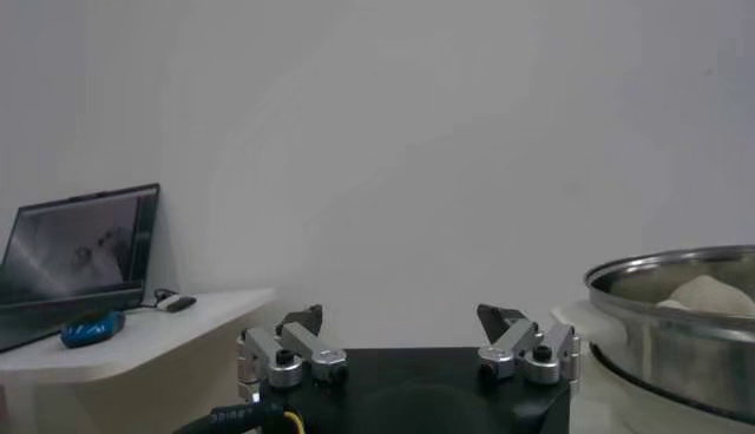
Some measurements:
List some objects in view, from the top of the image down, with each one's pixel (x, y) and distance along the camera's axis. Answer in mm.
black laptop: [66, 260], 756 mm
blue computer mouse: [94, 327], 454 mm
metal steamer pot: [702, 361], 266 mm

